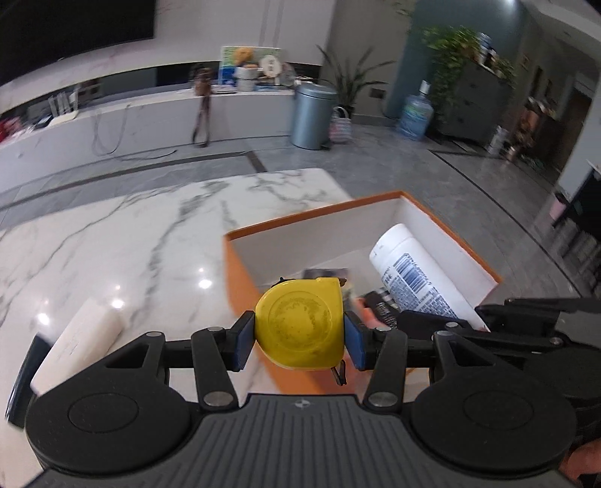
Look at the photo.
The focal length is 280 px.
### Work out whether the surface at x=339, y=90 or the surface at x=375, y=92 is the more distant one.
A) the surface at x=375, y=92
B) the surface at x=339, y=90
A

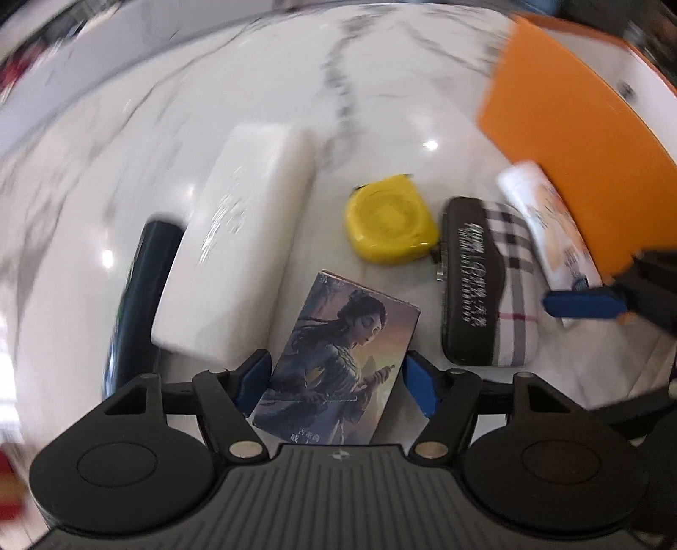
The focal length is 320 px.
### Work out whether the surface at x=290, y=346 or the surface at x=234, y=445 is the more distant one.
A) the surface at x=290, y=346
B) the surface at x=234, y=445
A

